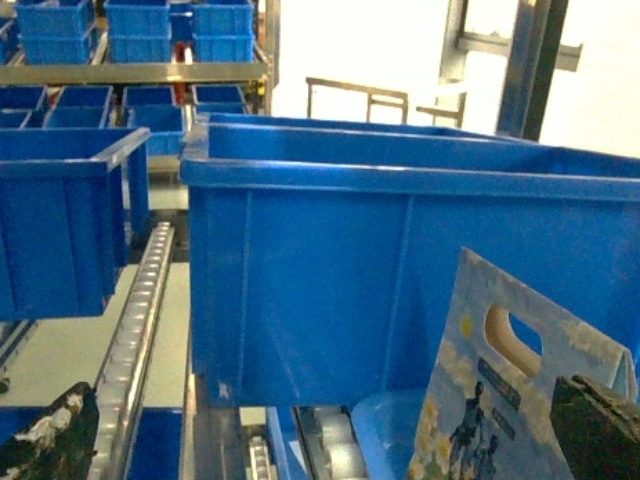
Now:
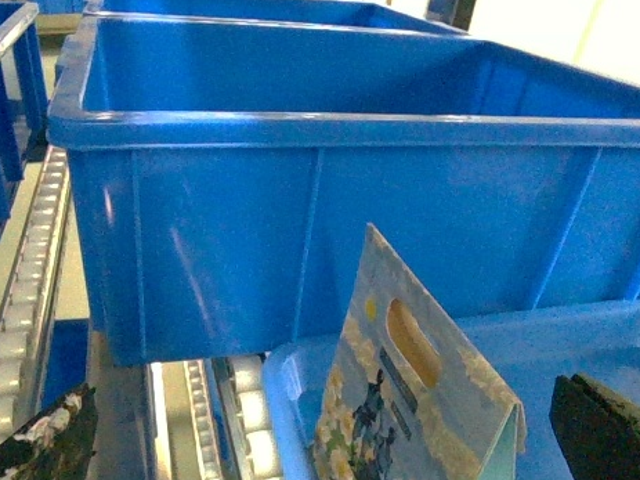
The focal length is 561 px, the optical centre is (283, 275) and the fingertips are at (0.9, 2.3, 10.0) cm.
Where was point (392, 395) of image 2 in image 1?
[492, 402]
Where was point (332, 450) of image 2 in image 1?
out of view
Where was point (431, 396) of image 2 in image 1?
[535, 382]
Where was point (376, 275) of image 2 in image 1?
[472, 291]
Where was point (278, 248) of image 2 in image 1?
[370, 292]
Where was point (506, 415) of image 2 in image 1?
[616, 365]
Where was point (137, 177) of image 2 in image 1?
[250, 213]
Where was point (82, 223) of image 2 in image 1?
[196, 257]
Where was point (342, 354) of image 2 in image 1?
[437, 381]
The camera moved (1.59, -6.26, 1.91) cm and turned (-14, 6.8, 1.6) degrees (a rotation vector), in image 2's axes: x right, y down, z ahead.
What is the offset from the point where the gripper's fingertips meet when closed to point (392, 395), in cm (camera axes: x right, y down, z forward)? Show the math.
Match in image 1: (492, 402)
Lens distortion: small
Corrected for the turn = (492, 402) rotated by (14, -6.8, -1.6) degrees = (416, 256)
Parallax in y = 256 - 395 = -139 px
Pixels from centre = 256 - 275 = -19 px
Depth = (focal length · move down - pixels from centre · move ahead) / parallax = (561 · (-6.26) - (-19) · 1.91) / (-139) = (-3511.86 - (-36.29)) / (-139) = -3475.57 / (-139) = 25.0 cm
Right of the camera = (x - centre x) · depth / focal length = (392 - 283) · 25.0 / 561 = 4.9 cm
Down from the camera = (y - centre y) · depth / focal length = (395 - 275) · 25.0 / 561 = 5.3 cm
From the fingertips = (right, down, depth) - fingertips = (4.9, 5.3, 25.0) - (0.9, 2.3, 10.0) = (4.0, 3.0, 15.0) cm
Would the fingertips close on that exact spot? no
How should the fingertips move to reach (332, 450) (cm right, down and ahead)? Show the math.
Match in image 1: out of view, so can't triangulate
Estimated depth ≈ 31.7 cm
Right of the camera = (x - centre x) · depth / focal length = (332 - 283) · 31.7 / 561 = 2.8 cm
Down from the camera = (y - centre y) · depth / focal length = (450 - 275) · 31.7 / 561 = 9.9 cm
From the fingertips = (right, down, depth) - fingertips = (2.8, 9.9, 31.7) - (0.9, 2.3, 10.0) = (1.9, 7.6, 21.7) cm
Would the fingertips close on that exact spot? no
